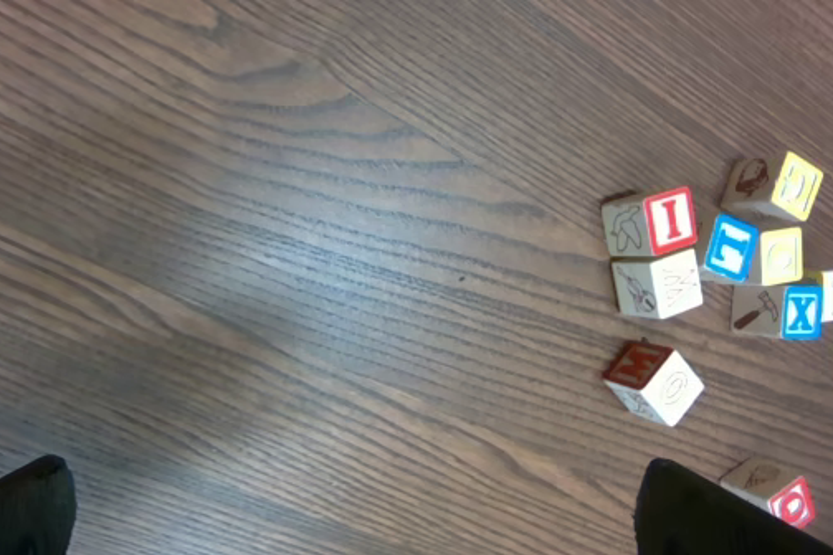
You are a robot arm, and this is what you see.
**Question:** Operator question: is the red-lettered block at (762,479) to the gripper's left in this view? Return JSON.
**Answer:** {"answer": false}

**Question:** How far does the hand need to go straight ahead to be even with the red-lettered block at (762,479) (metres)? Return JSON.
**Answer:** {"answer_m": 0.172}

